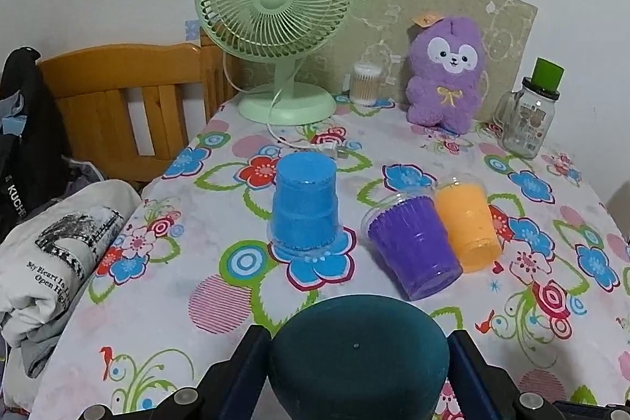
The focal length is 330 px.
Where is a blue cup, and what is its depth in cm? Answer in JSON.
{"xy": [305, 222], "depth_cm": 29.6}
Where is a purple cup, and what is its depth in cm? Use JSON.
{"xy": [407, 232], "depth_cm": 27.7}
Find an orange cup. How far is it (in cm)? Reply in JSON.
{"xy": [459, 198], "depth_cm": 31.5}
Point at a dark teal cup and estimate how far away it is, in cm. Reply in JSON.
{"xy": [356, 367], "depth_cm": 9.0}
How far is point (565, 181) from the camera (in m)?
0.52
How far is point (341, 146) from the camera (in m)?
0.47
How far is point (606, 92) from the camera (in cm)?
55.8
